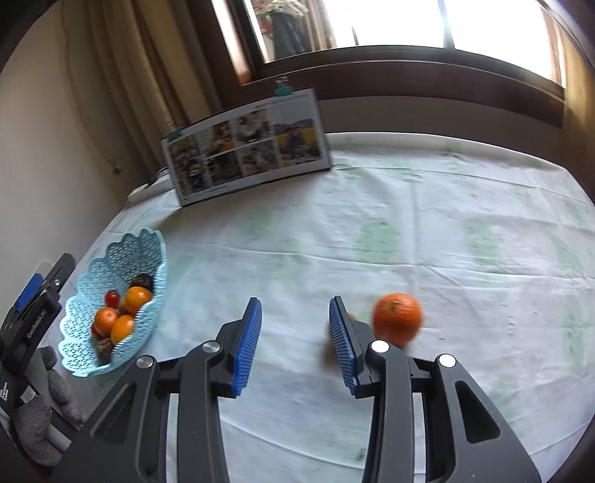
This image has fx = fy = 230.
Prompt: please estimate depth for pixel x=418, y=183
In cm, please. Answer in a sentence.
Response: Seen from the camera, pixel x=418, y=183 lies at a depth of 27.8 cm.

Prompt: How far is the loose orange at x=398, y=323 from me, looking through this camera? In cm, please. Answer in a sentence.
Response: The distance from the camera to the loose orange at x=398, y=323 is 13.6 cm.

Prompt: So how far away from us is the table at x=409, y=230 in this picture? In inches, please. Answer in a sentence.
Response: The camera sees the table at x=409, y=230 at a depth of 8.9 in.

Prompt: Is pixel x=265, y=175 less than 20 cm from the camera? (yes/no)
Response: no

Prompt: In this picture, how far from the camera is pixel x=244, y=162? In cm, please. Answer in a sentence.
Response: From where the picture was taken, pixel x=244, y=162 is about 36.3 cm away.

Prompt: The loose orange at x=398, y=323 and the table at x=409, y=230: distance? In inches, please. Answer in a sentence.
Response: The real-world distance between the loose orange at x=398, y=323 and the table at x=409, y=230 is approximately 4.9 in.

